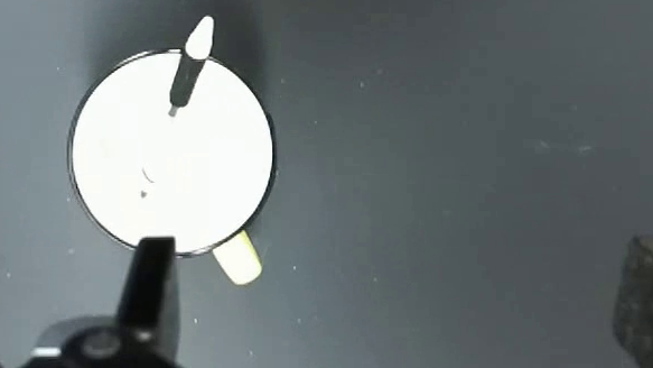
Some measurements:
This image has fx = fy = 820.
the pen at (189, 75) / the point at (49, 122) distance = 120 mm
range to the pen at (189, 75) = 360 mm
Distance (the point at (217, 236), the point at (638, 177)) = 276 mm
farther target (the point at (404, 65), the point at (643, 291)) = The point at (404, 65)
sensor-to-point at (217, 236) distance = 378 mm
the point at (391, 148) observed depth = 481 mm
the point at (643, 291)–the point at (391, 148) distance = 325 mm
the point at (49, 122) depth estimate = 437 mm
